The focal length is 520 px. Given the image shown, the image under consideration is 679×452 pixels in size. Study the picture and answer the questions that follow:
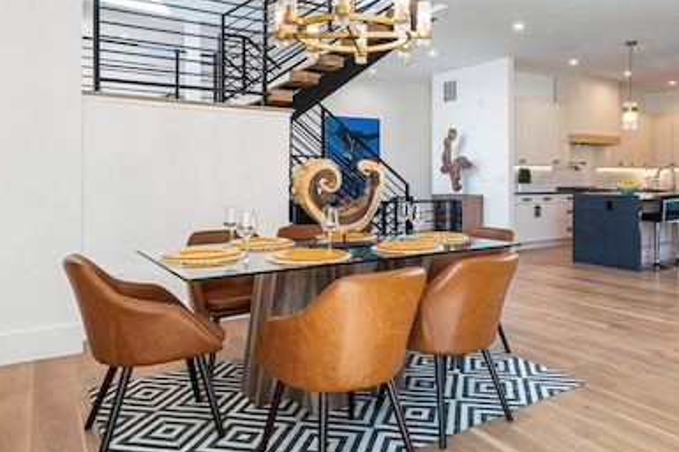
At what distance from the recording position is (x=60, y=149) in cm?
357

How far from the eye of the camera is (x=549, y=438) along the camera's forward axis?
2244mm

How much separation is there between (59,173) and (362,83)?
6.55 m

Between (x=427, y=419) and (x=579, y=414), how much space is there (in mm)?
726

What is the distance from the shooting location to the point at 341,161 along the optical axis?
26.5ft

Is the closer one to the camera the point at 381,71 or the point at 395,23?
the point at 395,23

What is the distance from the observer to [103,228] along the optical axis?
404 centimetres

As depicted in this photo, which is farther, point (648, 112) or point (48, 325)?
point (648, 112)

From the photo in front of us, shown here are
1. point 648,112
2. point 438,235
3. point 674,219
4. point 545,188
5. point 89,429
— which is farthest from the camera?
point 648,112

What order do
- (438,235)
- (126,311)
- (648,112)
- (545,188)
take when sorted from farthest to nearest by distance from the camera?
(648,112) → (545,188) → (438,235) → (126,311)

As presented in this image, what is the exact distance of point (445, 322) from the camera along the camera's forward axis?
221 centimetres

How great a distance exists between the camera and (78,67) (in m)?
3.60

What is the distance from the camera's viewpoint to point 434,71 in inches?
351

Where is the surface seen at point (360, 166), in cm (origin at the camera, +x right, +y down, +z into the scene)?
(13, -33, 283)

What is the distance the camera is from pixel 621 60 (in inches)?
300

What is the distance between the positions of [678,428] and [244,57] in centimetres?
548

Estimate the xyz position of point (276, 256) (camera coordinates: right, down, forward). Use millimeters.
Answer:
(-270, 131, 2423)

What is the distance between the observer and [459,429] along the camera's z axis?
2392 millimetres

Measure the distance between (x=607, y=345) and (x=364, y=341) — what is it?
7.57 feet

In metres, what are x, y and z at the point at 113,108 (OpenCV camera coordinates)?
(-1.59, -0.86, 3.95)

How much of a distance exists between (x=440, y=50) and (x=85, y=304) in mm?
6365

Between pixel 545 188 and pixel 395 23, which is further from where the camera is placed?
pixel 545 188

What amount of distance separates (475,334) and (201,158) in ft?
9.37
